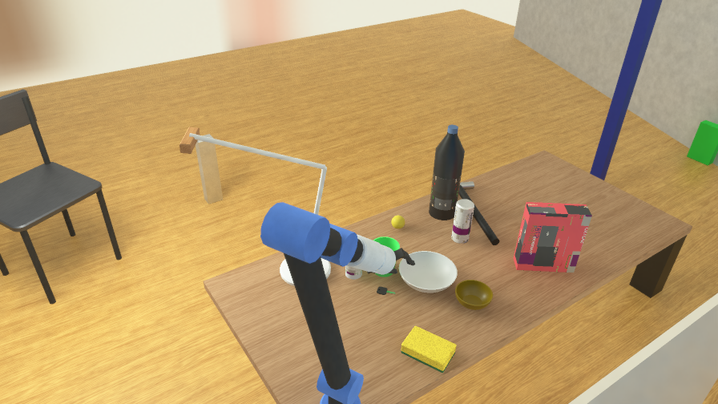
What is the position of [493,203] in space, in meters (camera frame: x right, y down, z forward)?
(0.455, 0.004, 1.821)

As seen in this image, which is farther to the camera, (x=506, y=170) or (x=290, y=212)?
(x=506, y=170)

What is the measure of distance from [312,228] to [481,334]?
784 mm

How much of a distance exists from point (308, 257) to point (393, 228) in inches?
38.81

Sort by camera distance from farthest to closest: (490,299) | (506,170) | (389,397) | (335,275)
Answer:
(506,170) → (335,275) → (490,299) → (389,397)

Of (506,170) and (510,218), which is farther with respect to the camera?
(506,170)

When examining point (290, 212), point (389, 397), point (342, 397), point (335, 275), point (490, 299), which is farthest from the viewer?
point (335, 275)

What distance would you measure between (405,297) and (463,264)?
8.82 inches

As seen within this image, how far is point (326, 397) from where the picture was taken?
1.136 metres

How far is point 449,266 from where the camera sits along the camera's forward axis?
4.918ft

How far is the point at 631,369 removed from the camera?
44.19 inches

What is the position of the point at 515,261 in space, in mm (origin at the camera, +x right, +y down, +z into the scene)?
(452, 172, 1552)

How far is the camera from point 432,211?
173.8 cm

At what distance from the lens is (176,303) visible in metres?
2.571

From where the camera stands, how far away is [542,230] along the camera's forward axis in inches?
57.32

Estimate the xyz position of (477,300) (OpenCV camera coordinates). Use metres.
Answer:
(0.314, 0.263, 1.427)

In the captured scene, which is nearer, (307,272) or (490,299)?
(307,272)

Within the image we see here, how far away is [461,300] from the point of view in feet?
4.523

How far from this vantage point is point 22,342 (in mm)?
2357

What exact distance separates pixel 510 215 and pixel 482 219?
12.6 centimetres

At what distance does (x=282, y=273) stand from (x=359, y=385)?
483mm

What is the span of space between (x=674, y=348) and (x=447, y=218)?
0.718 metres

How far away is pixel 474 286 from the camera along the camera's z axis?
144.8 centimetres
